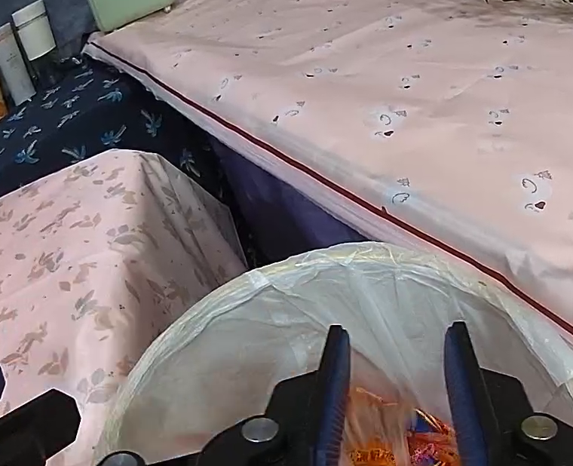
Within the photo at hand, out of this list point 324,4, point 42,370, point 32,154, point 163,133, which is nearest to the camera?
point 42,370

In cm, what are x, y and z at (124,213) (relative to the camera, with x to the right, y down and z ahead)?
(-15.3, -1.8, 41.9)

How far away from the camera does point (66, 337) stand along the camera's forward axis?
1.009 feet

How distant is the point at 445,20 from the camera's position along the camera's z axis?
0.498m

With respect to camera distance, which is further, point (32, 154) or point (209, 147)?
point (209, 147)

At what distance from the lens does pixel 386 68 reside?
42.6 cm

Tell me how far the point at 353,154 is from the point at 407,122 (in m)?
0.056

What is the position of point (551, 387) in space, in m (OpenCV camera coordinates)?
(0.126, 0.078, 0.193)

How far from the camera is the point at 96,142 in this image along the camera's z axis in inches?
31.23

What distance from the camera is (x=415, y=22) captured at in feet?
1.680

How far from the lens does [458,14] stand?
507 millimetres

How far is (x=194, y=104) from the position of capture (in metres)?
0.482

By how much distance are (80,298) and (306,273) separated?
18.2 centimetres

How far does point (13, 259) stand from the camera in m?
0.411

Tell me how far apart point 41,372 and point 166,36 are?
0.573m

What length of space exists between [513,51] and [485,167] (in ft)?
0.710

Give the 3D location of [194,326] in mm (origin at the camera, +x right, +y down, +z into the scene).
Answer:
(-57, 56, 276)

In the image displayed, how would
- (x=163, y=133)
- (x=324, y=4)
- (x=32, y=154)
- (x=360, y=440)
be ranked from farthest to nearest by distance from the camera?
(x=163, y=133), (x=32, y=154), (x=324, y=4), (x=360, y=440)

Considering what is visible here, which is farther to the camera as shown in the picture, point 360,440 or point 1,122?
point 1,122

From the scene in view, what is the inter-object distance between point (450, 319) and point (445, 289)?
0.078 ft

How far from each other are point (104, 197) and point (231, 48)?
0.253 meters

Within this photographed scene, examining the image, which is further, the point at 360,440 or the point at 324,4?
the point at 324,4

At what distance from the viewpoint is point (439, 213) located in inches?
10.01
